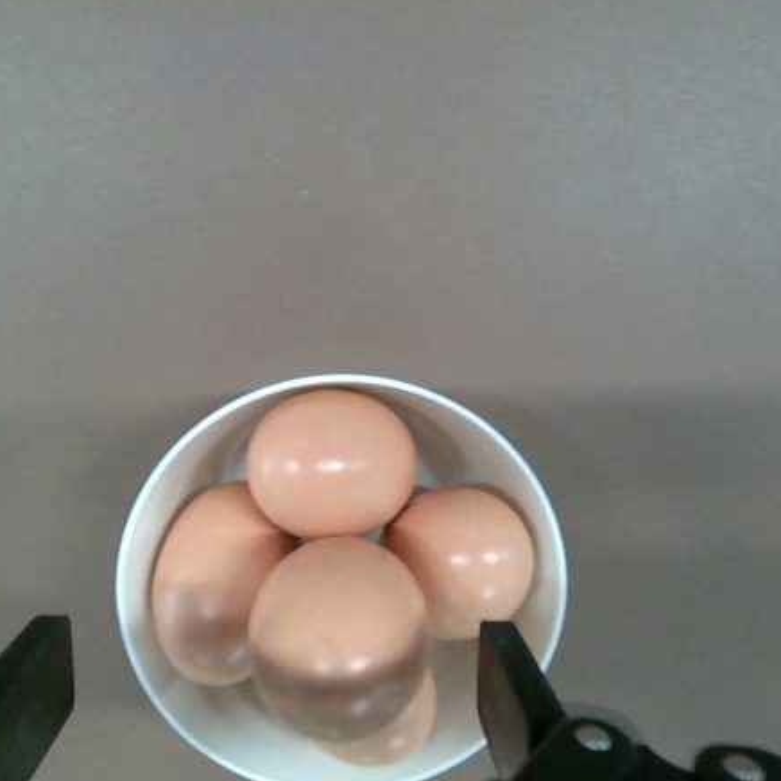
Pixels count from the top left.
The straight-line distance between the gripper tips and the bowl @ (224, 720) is 5.1 cm.
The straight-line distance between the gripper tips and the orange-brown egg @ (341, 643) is 1.7 cm.
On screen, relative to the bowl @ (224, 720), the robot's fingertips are higher.
